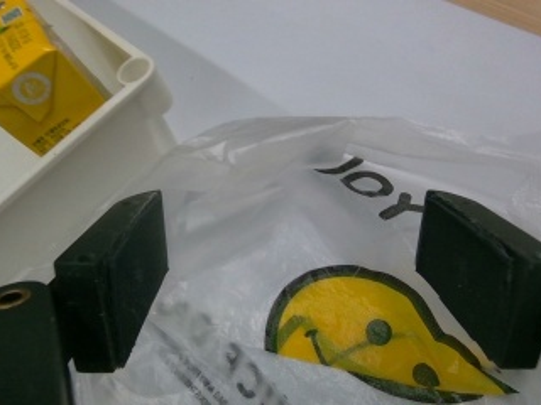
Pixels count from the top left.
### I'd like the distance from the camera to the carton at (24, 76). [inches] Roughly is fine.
6

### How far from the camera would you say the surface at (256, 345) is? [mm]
185

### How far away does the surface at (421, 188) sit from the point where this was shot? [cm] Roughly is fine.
19

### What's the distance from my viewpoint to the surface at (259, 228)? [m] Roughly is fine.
0.21

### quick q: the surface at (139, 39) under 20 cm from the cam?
No

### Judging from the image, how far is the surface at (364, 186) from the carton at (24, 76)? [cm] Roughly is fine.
16

